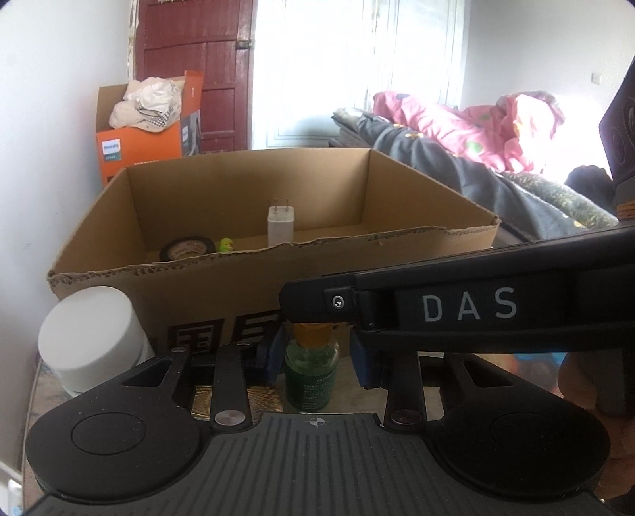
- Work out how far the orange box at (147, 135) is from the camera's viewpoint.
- 99.5 centimetres
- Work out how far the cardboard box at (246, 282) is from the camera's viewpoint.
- 14.7 centimetres
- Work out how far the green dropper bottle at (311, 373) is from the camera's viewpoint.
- 14.4 centimetres
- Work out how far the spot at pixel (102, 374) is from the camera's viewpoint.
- 8.5 centimetres
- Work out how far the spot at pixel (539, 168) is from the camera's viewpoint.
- 58.7 centimetres
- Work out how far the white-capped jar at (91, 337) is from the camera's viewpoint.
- 9.0 centimetres
